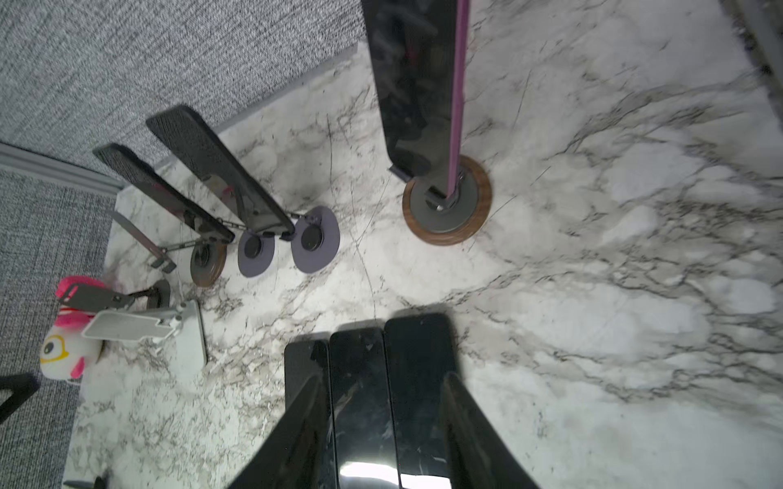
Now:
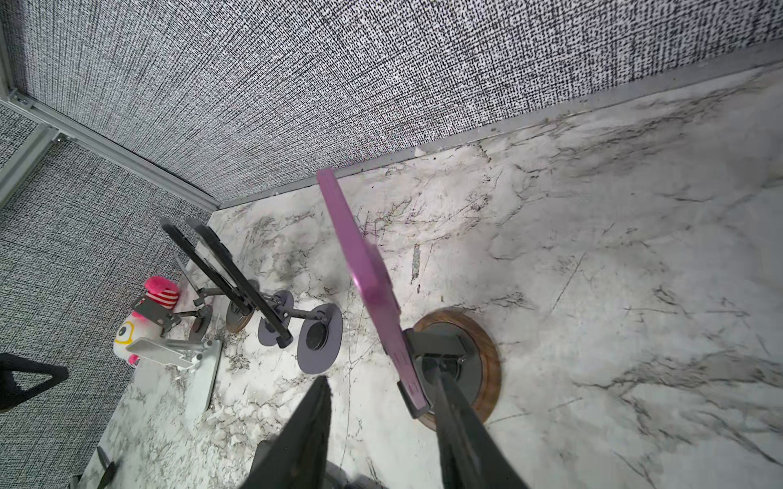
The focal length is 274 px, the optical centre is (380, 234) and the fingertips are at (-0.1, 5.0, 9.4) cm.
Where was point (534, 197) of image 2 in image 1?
[481, 45]
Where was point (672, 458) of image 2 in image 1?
[611, 171]
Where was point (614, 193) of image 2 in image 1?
[541, 19]
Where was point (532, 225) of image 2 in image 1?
[485, 67]
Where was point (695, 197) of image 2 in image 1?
[595, 3]
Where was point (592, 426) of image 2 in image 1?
[561, 179]
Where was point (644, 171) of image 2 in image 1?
out of view
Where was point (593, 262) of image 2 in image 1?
[538, 74]
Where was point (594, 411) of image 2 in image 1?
[561, 169]
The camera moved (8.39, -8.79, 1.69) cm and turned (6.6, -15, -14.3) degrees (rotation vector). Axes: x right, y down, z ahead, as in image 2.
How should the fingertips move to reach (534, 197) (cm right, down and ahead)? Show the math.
Same point in image 1: (481, 45)
Lens distortion: small, but non-square pixels can throw off triangulation
Depth by eye ≈ 26.1 cm
Right of the camera ≈ 14.7 cm
Down from the camera ≈ -3.3 cm
From the fingertips = (right, down, depth) − fingertips = (14.7, -3.3, 26.1) − (-0.1, 5.0, 9.4) = (14.8, -8.3, 16.7) cm
Would closing now pinch that exact spot? no
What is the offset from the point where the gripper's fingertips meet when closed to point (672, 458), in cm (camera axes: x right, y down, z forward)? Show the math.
Same point in image 1: (611, 171)
Lens distortion: small, but non-square pixels can throw off triangulation
Depth by eye ≈ 15.2 cm
Right of the camera ≈ 16.3 cm
Down from the camera ≈ 11.7 cm
From the fingertips = (right, down, depth) − fingertips = (16.3, 11.7, 15.2) − (-0.1, 5.0, 9.4) = (16.4, 6.7, 5.8) cm
Would closing now pinch that exact spot? no
